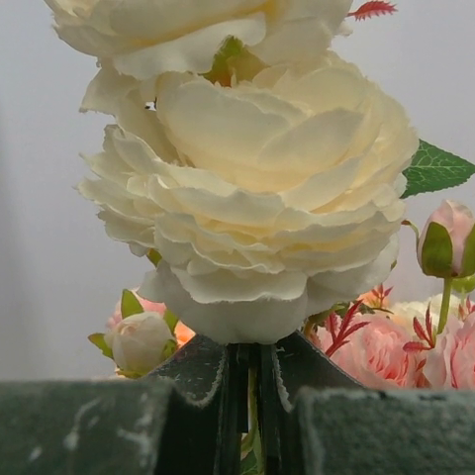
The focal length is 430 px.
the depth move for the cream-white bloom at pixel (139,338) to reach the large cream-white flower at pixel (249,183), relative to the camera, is closer
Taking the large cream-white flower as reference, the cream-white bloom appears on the left side in the photo.
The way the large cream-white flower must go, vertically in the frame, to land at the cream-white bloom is down.
